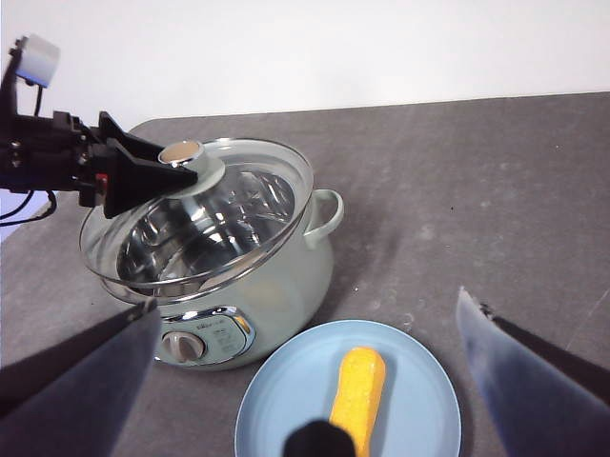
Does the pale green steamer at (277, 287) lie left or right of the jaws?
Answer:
Left, no doubt.
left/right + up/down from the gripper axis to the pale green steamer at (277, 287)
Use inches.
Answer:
Shift 1.3 in to the left and 5.1 in down.
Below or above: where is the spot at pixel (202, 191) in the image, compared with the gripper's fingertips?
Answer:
The spot at pixel (202, 191) appears above the gripper's fingertips in the image.
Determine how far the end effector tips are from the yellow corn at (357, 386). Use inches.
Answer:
About 10.9 in.
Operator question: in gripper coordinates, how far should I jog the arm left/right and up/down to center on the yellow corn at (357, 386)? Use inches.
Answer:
Aligning the claw with the yellow corn at (357, 386) in the gripper frame takes 1.6 in to the right and 7.8 in down.
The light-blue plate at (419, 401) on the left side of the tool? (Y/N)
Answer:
N.
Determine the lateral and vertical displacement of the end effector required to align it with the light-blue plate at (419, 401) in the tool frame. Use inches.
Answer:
Aligning the claw with the light-blue plate at (419, 401) in the gripper's own frame takes 3.9 in to the right and 8.6 in down.
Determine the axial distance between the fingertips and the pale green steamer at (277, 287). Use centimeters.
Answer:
Approximately 24.8 cm.
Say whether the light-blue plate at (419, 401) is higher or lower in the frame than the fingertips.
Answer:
In the frame, the light-blue plate at (419, 401) appears lower than the fingertips.
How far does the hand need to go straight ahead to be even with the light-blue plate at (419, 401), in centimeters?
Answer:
Close to 19.3 cm.
